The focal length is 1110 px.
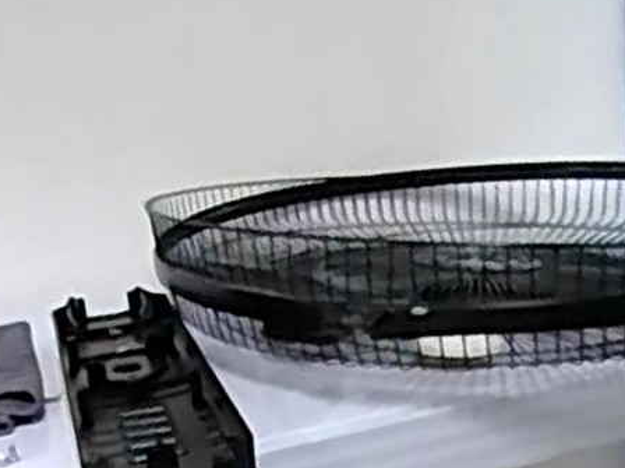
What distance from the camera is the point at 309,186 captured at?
1082 millimetres

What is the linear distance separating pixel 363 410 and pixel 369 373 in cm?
4.7

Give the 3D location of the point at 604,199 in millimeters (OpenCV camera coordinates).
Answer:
(276, -34, 1074)

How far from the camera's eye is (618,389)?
0.74m

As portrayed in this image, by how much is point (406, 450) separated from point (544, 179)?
485mm

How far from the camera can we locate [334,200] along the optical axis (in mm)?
1088

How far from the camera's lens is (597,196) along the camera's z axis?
1077 mm

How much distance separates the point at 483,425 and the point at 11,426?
11.48 inches

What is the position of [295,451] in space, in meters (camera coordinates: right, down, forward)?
(-0.011, 0.126, 0.647)

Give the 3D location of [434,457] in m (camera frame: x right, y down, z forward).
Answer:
(0.073, 0.135, 0.684)

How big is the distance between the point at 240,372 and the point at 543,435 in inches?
7.77

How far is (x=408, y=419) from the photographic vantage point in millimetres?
678

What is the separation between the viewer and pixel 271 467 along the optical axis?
641 millimetres

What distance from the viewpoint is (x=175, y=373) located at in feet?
2.45

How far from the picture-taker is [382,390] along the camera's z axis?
71.5 centimetres

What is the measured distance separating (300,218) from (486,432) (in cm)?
42.9

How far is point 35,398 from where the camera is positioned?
68.9 centimetres
